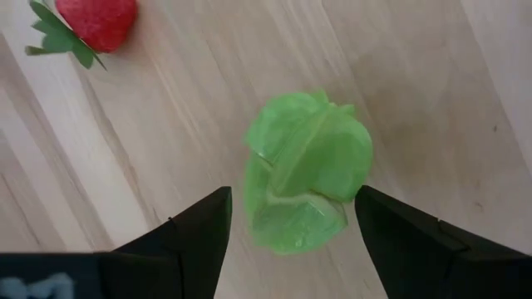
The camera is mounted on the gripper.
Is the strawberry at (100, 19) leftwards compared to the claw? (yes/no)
Yes.
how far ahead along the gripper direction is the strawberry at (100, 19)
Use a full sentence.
In the gripper's forward direction, the gap from the tips to the strawberry at (100, 19) measures 4.8 centimetres.
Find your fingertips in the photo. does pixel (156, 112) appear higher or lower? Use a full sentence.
In the photo, pixel (156, 112) appears higher than the fingertips.
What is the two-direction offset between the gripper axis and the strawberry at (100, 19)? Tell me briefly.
Move 9.2 centimetres to the left and 7.0 centimetres up.
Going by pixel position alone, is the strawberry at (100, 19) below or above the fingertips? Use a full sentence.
The strawberry at (100, 19) appears above the fingertips in the photo.
